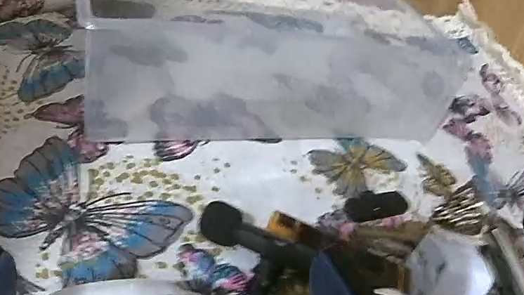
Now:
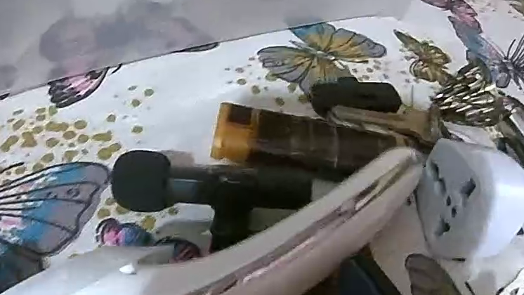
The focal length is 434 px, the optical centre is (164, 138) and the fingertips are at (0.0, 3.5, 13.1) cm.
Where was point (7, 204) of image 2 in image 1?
[116, 218]
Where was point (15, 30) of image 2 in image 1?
[128, 94]
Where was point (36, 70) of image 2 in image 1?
[146, 129]
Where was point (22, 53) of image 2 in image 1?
[135, 114]
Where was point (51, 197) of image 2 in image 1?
[148, 221]
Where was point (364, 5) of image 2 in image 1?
[397, 129]
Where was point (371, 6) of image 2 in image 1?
[402, 131]
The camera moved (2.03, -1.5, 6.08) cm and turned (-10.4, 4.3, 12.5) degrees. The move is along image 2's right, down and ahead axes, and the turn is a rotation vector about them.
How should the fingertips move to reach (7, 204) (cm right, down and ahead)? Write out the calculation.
Match in image 1: (116, 218)
Lens distortion: too large to triangulate
Depth ≈ 13.6 cm
Right of the camera ≈ -5.2 cm
Down from the camera ≈ 2.2 cm
Offset = (right, down, depth) − fingertips = (-5.2, 2.2, 13.6) − (0.0, 3.5, 13.1) = (-5.2, -1.3, 0.5) cm
Between the fingers? no
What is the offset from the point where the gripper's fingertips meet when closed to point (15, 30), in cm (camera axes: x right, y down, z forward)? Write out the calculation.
Match in image 1: (128, 94)
Lens distortion: too large to triangulate
Depth ≈ 14.6 cm
Right of the camera ≈ -5.4 cm
Down from the camera ≈ -3.9 cm
Offset = (right, down, depth) − fingertips = (-5.4, -3.9, 14.6) − (0.0, 3.5, 13.1) = (-5.4, -7.4, 1.5) cm
Between the fingers? no
